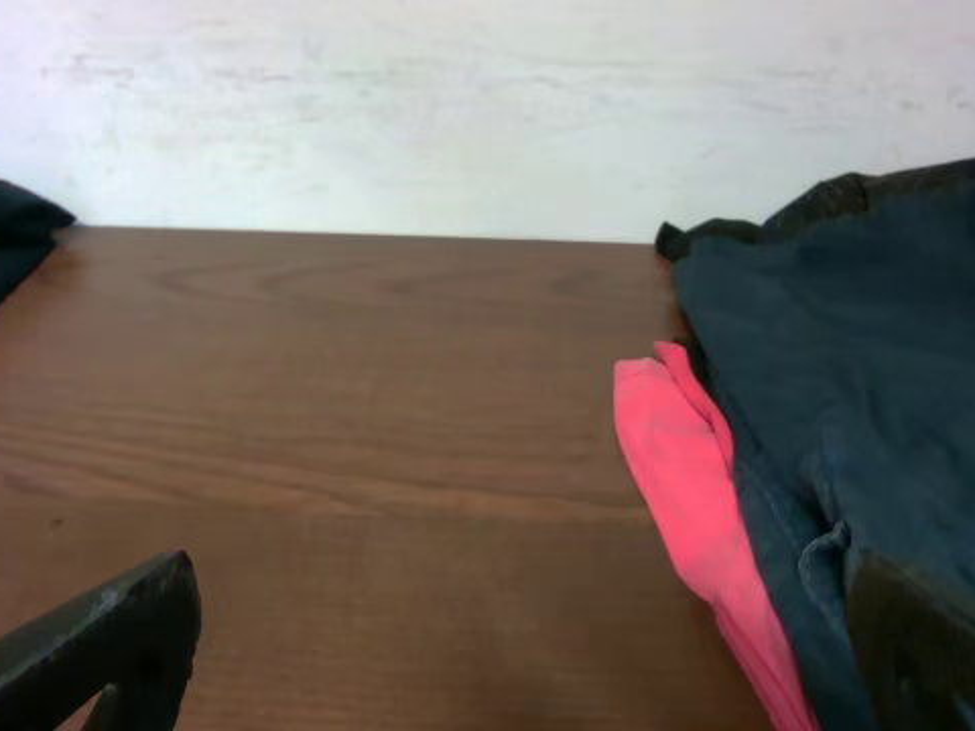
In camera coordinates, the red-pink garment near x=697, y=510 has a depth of 324 millimeters.
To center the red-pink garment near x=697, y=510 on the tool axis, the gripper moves 87 millimeters right and 129 millimeters down.
